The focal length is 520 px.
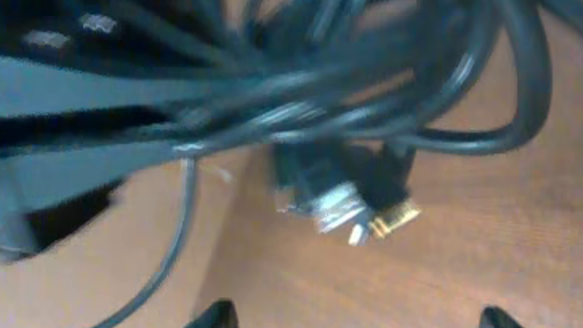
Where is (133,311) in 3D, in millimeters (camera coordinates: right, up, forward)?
(-233, -221, 825)

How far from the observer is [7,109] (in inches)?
6.17

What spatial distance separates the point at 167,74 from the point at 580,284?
0.739ft

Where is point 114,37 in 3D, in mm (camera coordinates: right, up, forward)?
(-58, 43, 182)

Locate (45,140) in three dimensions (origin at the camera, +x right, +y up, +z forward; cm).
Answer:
(-7.2, 0.7, 16.5)

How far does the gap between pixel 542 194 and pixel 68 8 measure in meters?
0.258

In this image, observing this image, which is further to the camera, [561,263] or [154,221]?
[154,221]

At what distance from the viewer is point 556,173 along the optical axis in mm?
288

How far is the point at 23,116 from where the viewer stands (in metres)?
0.167

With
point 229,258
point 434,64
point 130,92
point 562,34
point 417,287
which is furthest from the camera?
point 229,258

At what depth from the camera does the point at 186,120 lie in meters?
0.155

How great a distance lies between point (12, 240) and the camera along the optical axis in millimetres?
182

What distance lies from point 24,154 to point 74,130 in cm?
1.5

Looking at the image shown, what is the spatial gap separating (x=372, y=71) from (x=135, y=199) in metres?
0.748

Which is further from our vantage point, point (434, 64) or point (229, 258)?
point (229, 258)

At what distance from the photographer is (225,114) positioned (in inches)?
5.90

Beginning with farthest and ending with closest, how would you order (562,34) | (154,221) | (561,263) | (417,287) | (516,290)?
1. (154,221)
2. (417,287)
3. (562,34)
4. (516,290)
5. (561,263)

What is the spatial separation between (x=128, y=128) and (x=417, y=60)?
3.48 inches

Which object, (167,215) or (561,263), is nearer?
(561,263)

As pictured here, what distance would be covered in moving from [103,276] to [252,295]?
27.3 cm

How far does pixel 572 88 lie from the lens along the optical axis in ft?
0.980

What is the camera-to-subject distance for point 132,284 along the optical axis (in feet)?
2.693

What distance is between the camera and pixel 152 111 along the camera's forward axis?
0.160 meters
